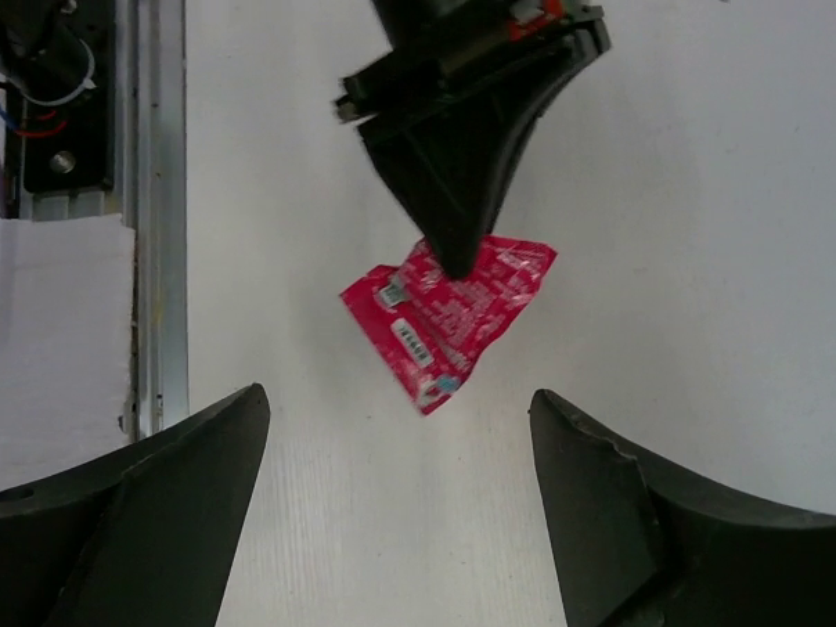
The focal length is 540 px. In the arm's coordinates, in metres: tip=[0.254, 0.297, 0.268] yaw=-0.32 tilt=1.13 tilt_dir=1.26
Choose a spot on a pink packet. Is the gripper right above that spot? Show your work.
Pink packet: pixel (431, 324)
Spot straight below the gripper: (416, 446)
Error right in the image ≈ 0.009 m
Error up in the image ≈ 0.056 m
Image right, in the arm's axes = (cos(yaw), sin(yaw)) = (cos(-0.32), sin(-0.32)) = (0.949, -0.315)
Image up, in the arm's axes = (-sin(yaw), cos(yaw)) = (0.315, 0.949)
Move = error right × image right + error up × image up = 0.009 × (0.949, -0.315) + 0.056 × (0.315, 0.949) = (0.026, 0.050) m
Target = tip + move = (0.254, 0.297) + (0.026, 0.050) = (0.280, 0.347) m
Distance to move = √(0.026² + 0.050²) = 0.056 m
Lined up (within 0.02 m)? 0.056 ≥ 0.02, so no
